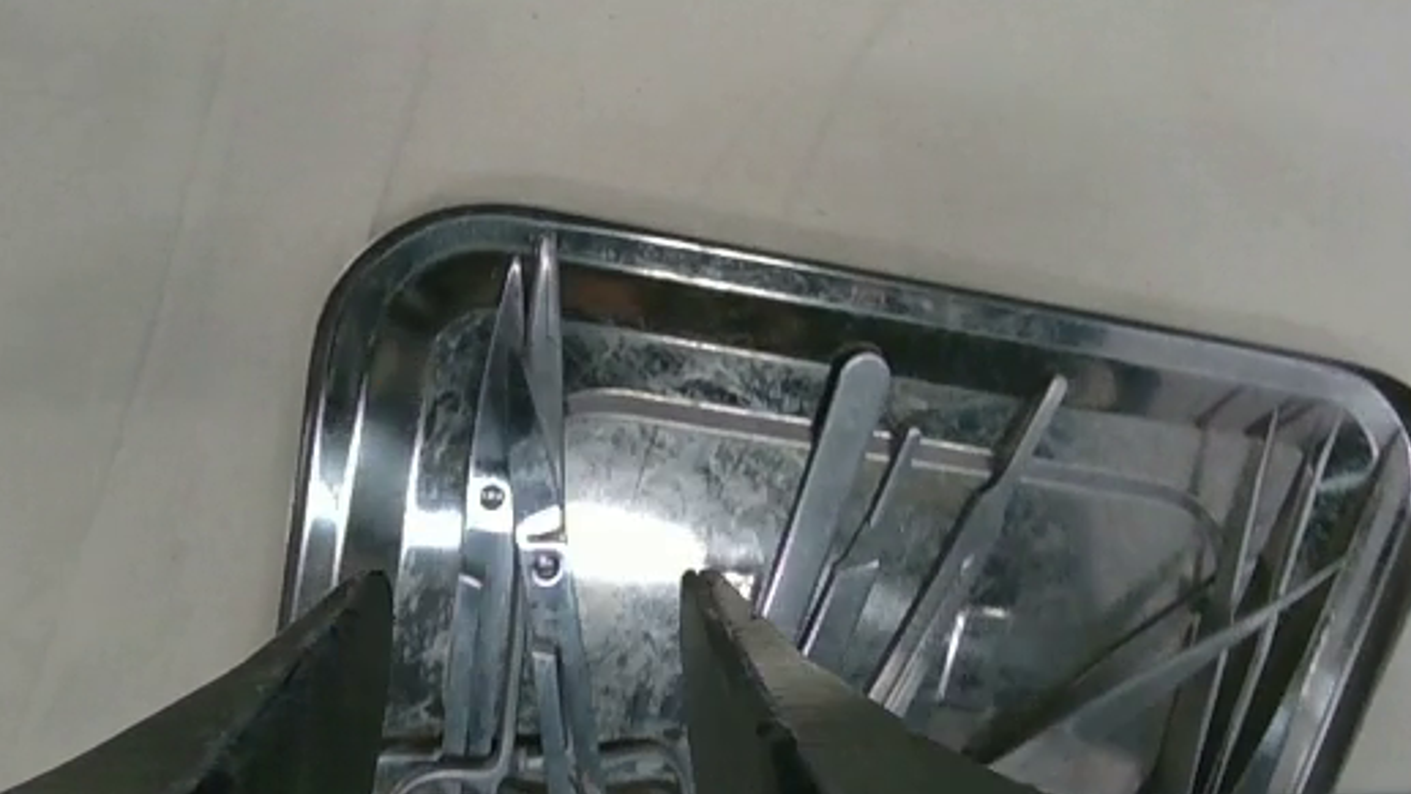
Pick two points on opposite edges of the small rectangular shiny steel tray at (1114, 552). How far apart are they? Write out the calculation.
Physical size ≈ 25.3 cm
Edge pixels: (291, 553), (1372, 688)
Apparent size = sqrt((1372 - 291)^2 + (688 - 553)^2) = 1089 px
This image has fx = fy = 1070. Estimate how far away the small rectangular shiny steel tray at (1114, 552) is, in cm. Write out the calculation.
Distance = focal length * physical size / apparent size = 1070 * 25.3 / 1089 = 24.9 cm
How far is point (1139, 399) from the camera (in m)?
0.229
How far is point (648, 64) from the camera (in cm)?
20.3
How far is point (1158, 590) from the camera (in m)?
0.242
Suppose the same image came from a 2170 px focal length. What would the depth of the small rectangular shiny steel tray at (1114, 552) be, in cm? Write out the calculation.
Distance = focal length * physical size / apparent size = 2170 * 25.3 / 1089 = 50.4 cm
